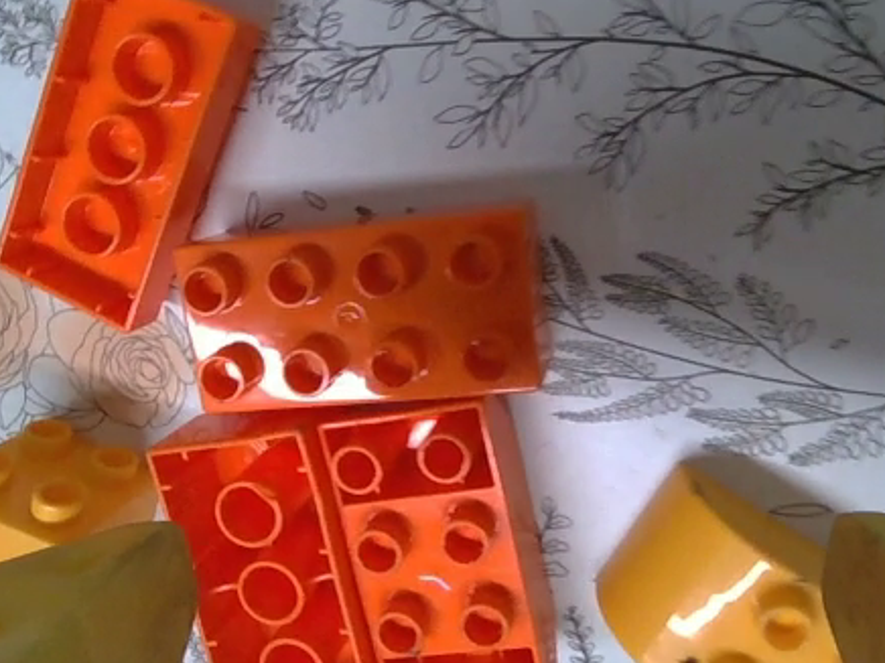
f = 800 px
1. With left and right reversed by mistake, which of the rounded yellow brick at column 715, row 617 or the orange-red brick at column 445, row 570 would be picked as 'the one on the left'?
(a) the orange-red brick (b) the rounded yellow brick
b
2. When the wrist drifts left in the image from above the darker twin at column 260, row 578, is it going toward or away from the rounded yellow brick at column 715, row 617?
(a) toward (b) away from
b
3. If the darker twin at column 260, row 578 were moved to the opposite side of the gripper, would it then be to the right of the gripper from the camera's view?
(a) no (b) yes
b
